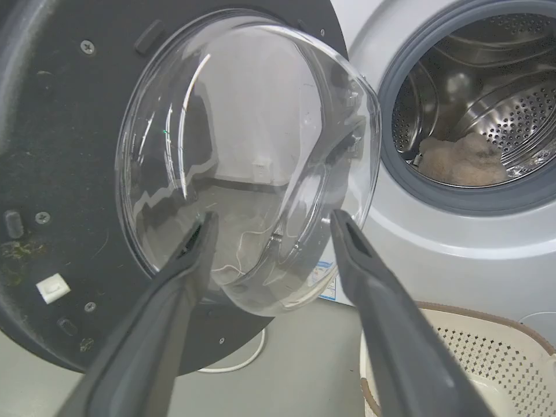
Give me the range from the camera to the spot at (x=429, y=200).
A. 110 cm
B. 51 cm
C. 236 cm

B

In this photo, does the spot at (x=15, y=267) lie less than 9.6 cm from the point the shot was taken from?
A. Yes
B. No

B

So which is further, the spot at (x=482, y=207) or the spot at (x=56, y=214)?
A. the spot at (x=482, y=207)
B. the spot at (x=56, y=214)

A

